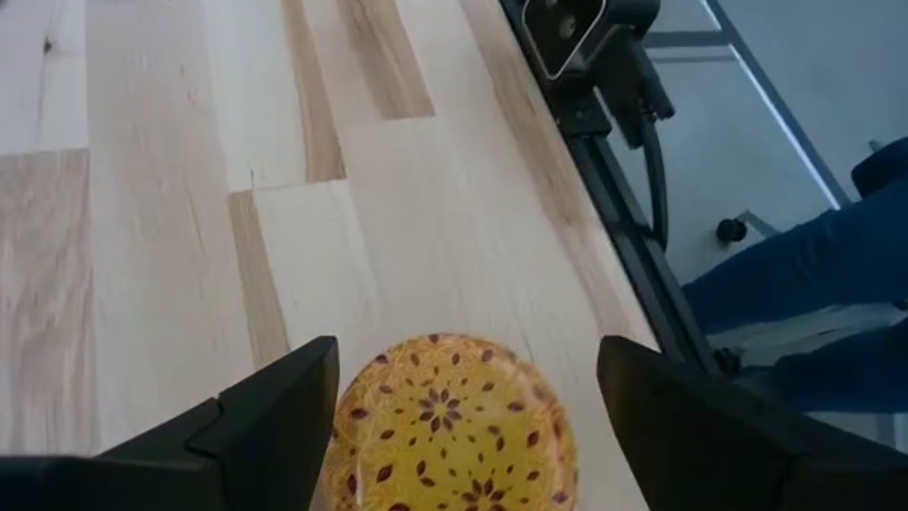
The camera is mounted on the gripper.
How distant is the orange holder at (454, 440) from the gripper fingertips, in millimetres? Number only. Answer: 21
